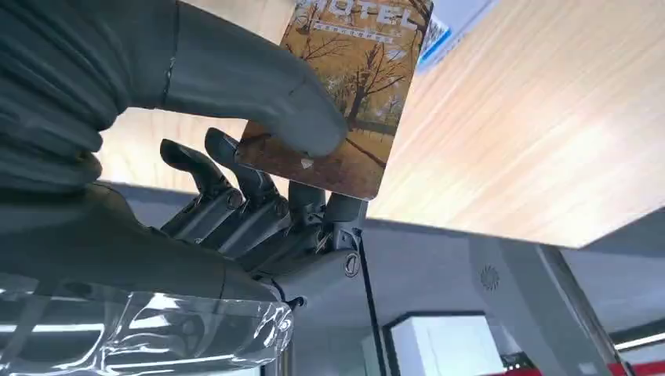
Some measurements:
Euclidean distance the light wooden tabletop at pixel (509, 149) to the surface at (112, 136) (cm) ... 31.7
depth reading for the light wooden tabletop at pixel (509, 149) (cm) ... 30.2
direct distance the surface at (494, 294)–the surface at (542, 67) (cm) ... 123.7
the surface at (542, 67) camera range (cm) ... 23.4
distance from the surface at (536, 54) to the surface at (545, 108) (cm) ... 5.8
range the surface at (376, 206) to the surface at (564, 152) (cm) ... 18.3
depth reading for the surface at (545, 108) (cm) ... 26.6
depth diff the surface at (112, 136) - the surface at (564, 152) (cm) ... -8.5
